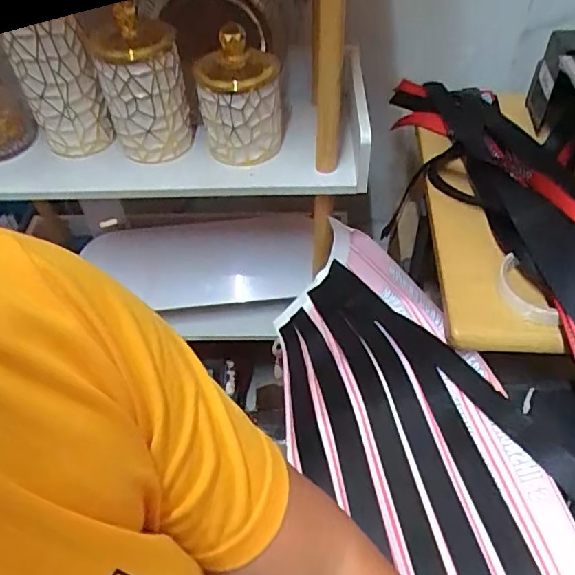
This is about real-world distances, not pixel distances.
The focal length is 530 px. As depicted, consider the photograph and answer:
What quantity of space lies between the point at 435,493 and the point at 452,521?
25 millimetres

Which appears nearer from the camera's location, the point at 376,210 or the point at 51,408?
the point at 51,408

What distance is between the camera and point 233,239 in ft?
3.438

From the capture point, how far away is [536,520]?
42.0 cm

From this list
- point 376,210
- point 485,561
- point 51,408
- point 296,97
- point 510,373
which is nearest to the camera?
point 51,408

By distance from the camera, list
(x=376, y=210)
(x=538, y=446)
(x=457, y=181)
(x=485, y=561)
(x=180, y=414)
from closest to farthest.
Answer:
(x=180, y=414)
(x=485, y=561)
(x=538, y=446)
(x=457, y=181)
(x=376, y=210)

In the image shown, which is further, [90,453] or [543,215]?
[543,215]

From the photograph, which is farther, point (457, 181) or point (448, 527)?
point (457, 181)

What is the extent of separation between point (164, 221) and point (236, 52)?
0.491m

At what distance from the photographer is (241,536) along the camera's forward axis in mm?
280

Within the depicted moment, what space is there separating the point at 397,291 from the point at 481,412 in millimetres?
196

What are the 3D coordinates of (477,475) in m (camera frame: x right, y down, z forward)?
(0.160, 0.158, 0.450)

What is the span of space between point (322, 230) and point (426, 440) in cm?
36.7

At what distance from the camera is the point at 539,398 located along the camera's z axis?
0.491m

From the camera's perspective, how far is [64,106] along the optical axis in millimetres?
723

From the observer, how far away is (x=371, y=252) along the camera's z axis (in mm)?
677

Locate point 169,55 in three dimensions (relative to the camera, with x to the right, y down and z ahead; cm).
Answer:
(-15.2, -30.0, 69.1)

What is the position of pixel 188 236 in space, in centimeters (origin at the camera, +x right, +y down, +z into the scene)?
(-20.3, -10.4, 109.8)

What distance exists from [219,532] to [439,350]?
326 mm

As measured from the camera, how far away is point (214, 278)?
3.707 feet

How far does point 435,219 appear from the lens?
25.58 inches

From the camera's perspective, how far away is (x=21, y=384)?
20.3 centimetres

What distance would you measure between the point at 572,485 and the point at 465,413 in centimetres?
9.8
